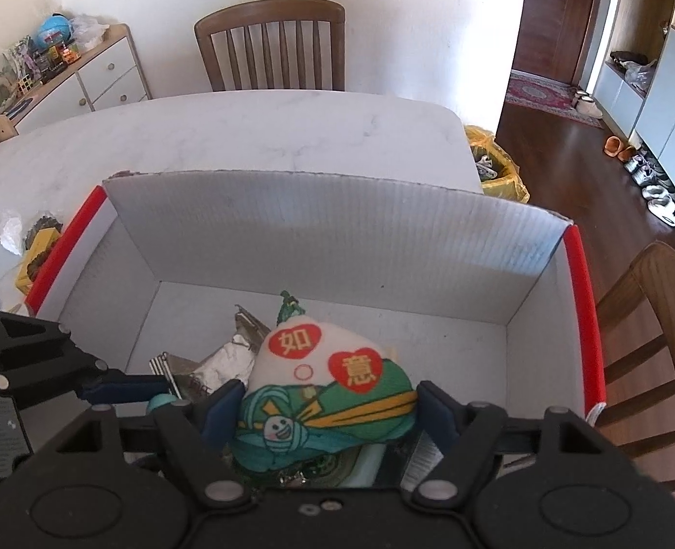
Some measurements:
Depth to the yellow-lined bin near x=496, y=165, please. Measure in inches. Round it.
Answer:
43 inches.
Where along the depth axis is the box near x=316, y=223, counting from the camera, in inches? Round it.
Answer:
8 inches.
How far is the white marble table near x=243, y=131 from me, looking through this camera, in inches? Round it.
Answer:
16 inches.
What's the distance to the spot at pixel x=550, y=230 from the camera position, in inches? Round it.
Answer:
6 inches.
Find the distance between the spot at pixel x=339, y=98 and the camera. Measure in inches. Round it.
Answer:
17 inches.
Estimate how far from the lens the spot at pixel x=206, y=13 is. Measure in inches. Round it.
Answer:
35 inches.
